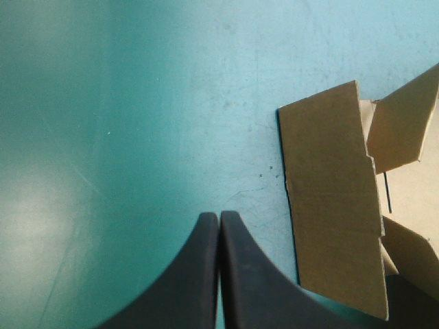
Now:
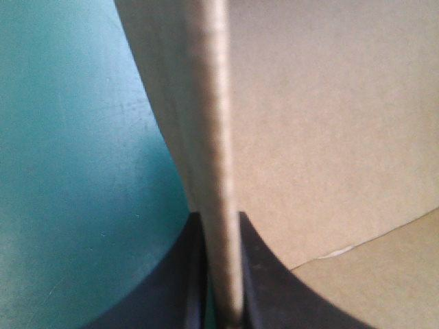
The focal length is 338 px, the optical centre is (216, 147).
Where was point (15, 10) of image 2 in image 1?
out of view
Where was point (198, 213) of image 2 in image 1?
on the gripper
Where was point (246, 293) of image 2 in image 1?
on the gripper
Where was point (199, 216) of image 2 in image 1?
on the gripper
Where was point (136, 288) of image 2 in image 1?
on the gripper
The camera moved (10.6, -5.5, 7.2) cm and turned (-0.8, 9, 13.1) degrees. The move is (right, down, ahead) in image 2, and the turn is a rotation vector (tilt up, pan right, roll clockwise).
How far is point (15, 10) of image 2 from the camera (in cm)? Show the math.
Match in image 1: out of view, so can't triangulate
Depth by eye ≈ 28.7 cm
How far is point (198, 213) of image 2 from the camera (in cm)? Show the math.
Match in image 1: it moves with the camera, so can't triangulate
Depth by eye ≈ 11.3 cm
